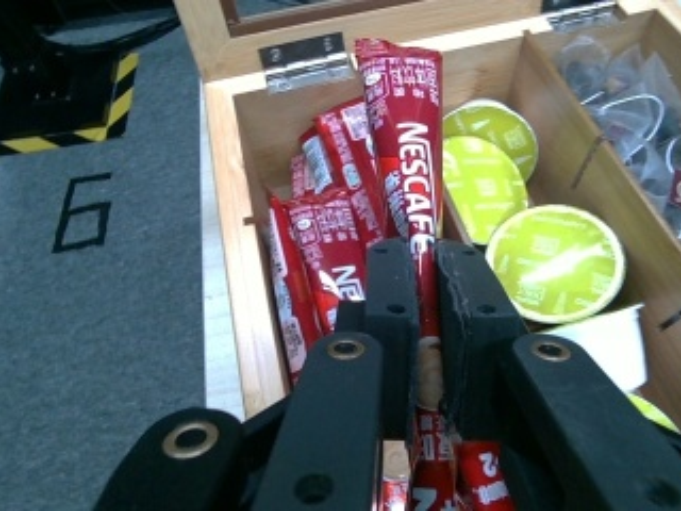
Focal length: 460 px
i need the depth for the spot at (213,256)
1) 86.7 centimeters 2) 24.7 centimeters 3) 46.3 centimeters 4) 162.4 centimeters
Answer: 2)
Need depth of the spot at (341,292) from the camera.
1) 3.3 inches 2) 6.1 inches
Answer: 2)
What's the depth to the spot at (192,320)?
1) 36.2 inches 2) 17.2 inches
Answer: 1)
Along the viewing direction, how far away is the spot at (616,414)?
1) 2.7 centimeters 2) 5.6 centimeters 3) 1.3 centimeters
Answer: 2)
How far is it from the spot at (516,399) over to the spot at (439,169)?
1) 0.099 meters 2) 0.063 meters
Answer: 2)
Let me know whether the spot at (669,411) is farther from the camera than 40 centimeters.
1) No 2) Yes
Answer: 1)
